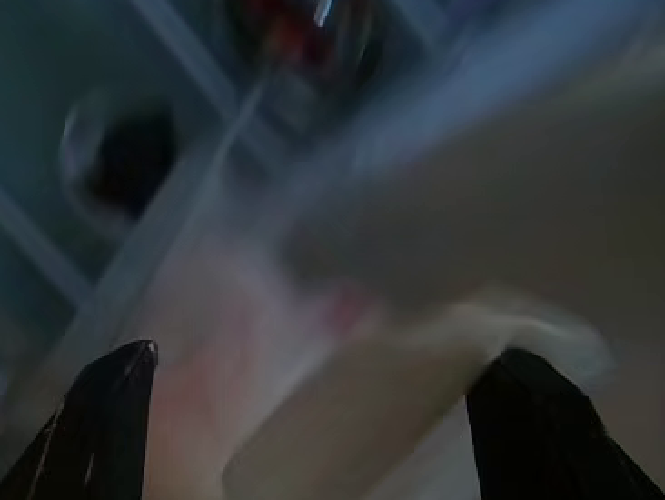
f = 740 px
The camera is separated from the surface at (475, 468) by 101 millimetres.
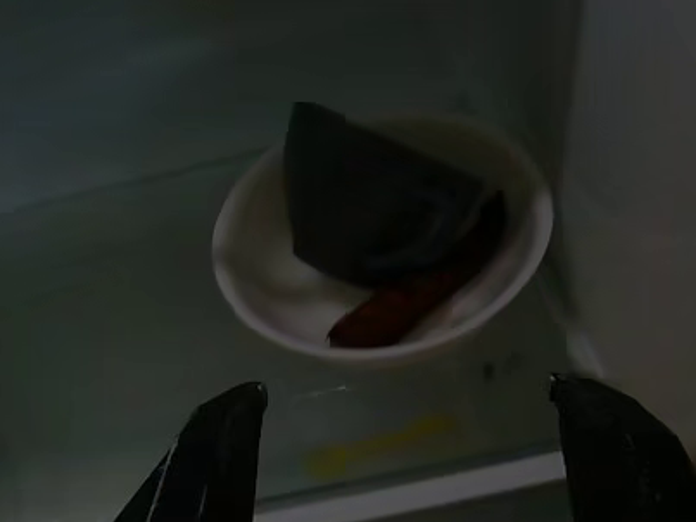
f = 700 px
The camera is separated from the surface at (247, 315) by 267 millimetres.
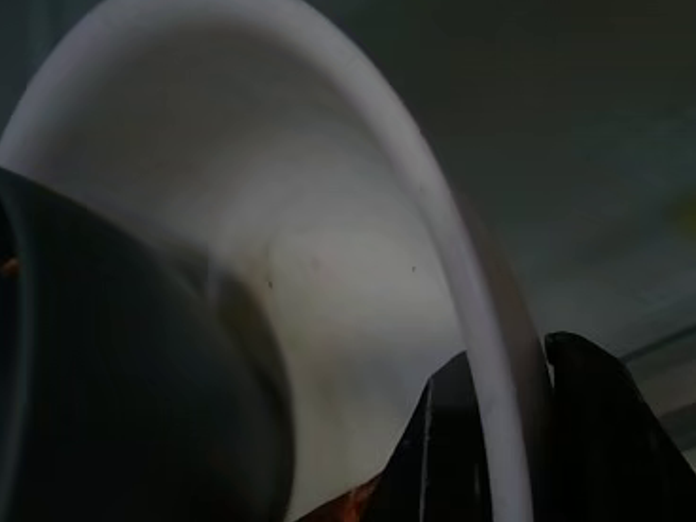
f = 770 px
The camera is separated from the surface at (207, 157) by 150 millimetres.
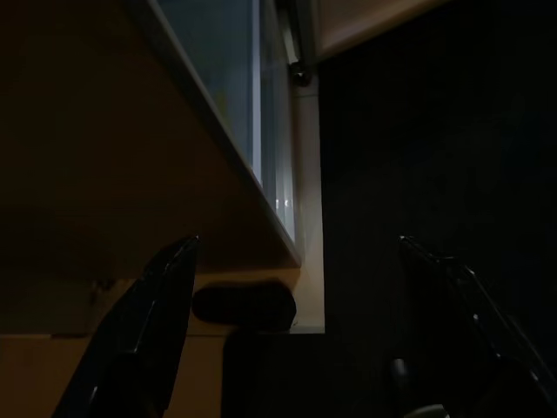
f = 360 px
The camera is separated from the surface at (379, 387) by 622 millimetres.
